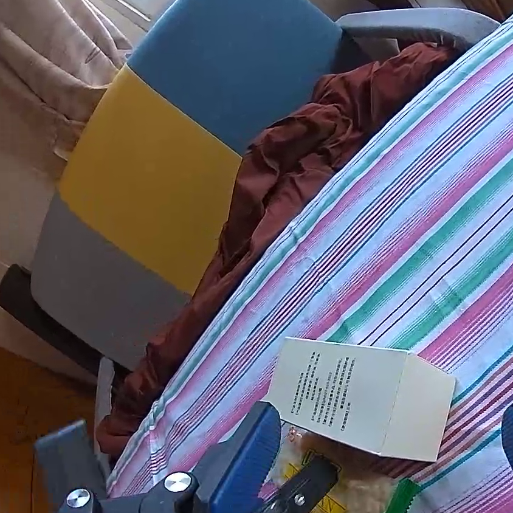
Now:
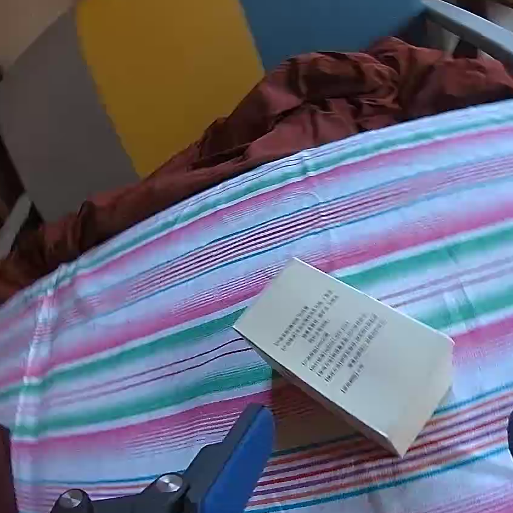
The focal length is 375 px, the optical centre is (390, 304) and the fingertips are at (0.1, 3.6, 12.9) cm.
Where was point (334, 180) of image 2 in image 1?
[319, 236]
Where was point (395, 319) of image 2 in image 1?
[363, 354]
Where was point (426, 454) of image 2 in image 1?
[455, 443]
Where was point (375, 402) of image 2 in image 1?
[366, 429]
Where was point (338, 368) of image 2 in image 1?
[334, 412]
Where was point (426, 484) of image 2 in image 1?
[462, 470]
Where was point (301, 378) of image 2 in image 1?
[314, 431]
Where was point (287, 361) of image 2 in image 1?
[301, 422]
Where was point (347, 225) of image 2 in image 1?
[341, 270]
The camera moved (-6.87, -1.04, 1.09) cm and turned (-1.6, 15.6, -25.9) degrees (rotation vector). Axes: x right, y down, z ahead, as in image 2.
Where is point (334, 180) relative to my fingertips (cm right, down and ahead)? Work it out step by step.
In image 1: (319, 236)
Lens distortion: small
Corrected for the turn = (319, 236) rotated by (1.6, -15.6, 25.9) degrees = (252, 169)
Shift in x = 252 - 334 = -82 px
Pixels from centre = 252 - 390 = -138 px
Depth = (focal length × move right - pixels from centre × move ahead) / shift = (375 × (-6.87) - (-138) × 1.09) / (-82) = (-2576.25 - (-150.42)) / (-82) = -2425.83 / (-82) = 29.6 cm
Right of the camera ≈ -4.6 cm
Down from the camera ≈ -10.2 cm
Offset = (right, down, depth) - fingertips = (-4.6, -10.2, 29.6) - (0.1, 3.6, 12.9) = (-4.7, -13.8, 16.7) cm
Between the fingers? no
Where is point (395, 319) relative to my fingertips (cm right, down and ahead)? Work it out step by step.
In image 1: (363, 354)
Lens distortion: small
Corrected for the turn = (363, 354) rotated by (1.6, -15.6, 25.9) degrees = (241, 305)
Shift in x = 241 - 395 = -154 px
Pixels from centre = 241 - 390 = -149 px
Depth = (focal length × move right - pixels from centre × move ahead) / shift = (375 × (-6.87) - (-149) × 1.09) / (-154) = (-2576.25 - (-162.41)) / (-154) = -2413.84 / (-154) = 15.7 cm
Right of the camera = (x - centre x) × depth / focal length = (395 - 390) × 15.7 / 375 = 0.2 cm
Down from the camera = (y - centre y) × depth / focal length = (319 - 304) × 15.7 / 375 = 0.6 cm
Offset = (right, down, depth) - fingertips = (0.2, 0.6, 15.7) - (0.1, 3.6, 12.9) = (0.1, -3.0, 2.8) cm
Between the fingers? no
